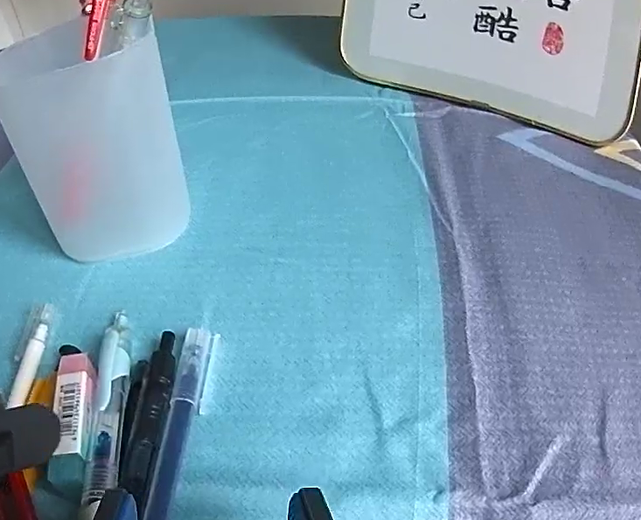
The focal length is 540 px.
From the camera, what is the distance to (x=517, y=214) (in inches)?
10.02

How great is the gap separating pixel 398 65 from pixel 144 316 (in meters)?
0.24

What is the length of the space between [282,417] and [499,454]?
0.248 ft

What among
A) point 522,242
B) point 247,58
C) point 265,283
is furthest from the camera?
point 247,58

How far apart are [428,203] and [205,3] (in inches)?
21.23

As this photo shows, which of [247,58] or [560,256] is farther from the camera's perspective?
[247,58]

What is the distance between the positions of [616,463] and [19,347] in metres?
0.24

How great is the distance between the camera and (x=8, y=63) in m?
0.20

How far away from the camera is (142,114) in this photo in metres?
0.20

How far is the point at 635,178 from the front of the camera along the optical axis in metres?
0.29

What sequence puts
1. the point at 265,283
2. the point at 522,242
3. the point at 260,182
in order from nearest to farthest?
the point at 265,283 → the point at 522,242 → the point at 260,182

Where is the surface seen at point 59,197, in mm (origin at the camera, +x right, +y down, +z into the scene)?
(-106, -30, 205)

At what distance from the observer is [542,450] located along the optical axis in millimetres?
166

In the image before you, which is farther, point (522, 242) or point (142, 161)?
point (522, 242)

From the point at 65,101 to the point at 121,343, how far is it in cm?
9.3

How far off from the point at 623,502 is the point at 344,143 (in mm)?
222

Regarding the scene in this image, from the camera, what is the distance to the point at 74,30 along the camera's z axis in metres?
0.21

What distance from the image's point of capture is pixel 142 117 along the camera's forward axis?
0.641ft

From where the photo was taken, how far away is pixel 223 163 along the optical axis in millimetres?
283

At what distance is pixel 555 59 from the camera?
0.30 m

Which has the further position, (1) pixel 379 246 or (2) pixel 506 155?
(2) pixel 506 155

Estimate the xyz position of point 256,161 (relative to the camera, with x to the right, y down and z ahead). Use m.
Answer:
(-0.033, -0.053, 0.285)

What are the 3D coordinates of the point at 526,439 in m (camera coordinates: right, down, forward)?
(0.073, 0.057, 0.169)
